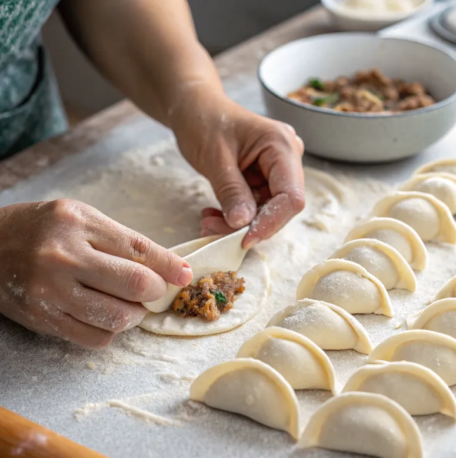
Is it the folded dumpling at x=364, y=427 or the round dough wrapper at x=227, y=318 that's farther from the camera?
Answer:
round dough wrapper
